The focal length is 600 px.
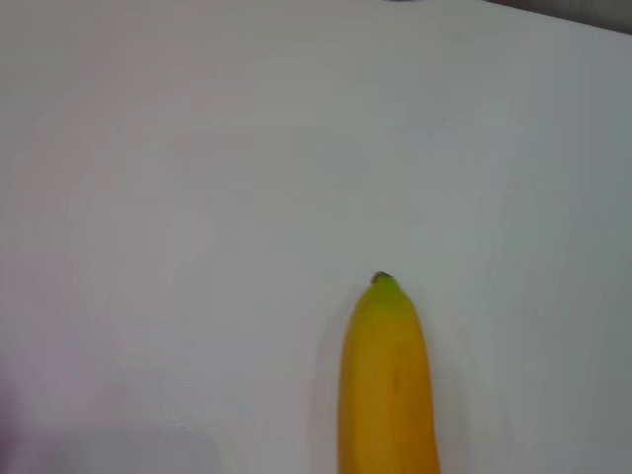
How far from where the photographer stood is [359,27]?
41.4 cm

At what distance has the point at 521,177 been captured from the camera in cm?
33.5

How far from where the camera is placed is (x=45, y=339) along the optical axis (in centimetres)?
27.2

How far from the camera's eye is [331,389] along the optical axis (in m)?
0.261

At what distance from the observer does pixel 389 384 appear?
0.724 ft

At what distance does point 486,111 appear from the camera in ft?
1.202

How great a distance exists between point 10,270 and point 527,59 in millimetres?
333

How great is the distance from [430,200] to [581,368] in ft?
0.365

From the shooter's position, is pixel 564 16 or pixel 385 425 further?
pixel 564 16

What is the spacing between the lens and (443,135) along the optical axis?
0.353 metres

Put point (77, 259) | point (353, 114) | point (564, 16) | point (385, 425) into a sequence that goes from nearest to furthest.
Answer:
point (385, 425) < point (77, 259) < point (353, 114) < point (564, 16)

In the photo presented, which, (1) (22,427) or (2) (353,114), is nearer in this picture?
(1) (22,427)

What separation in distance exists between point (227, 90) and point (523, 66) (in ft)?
0.631

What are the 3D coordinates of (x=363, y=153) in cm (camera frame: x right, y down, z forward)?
(2.4, -4.9, 34.4)

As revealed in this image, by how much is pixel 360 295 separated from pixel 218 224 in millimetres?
84

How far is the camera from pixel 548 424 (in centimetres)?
25.4

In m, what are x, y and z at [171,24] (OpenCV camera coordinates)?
(-0.103, -0.147, 0.412)

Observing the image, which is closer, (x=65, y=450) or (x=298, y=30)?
(x=65, y=450)

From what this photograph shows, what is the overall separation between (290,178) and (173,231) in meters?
0.070

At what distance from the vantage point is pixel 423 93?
14.78 inches

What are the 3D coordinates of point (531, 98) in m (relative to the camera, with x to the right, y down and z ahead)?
(0.130, -0.087, 0.374)

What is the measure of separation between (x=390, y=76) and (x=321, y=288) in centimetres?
16.5

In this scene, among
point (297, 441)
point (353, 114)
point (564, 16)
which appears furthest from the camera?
point (564, 16)
